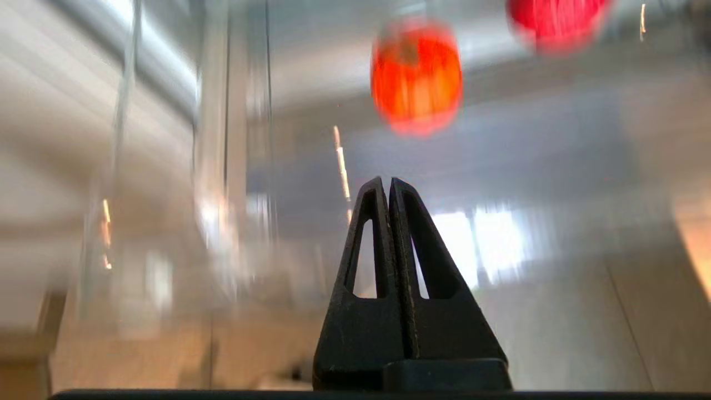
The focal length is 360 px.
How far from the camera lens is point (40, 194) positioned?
52.5cm

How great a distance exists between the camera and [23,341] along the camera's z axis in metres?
1.136

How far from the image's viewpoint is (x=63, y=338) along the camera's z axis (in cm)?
123.4

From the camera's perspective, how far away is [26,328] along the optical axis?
1.140 metres
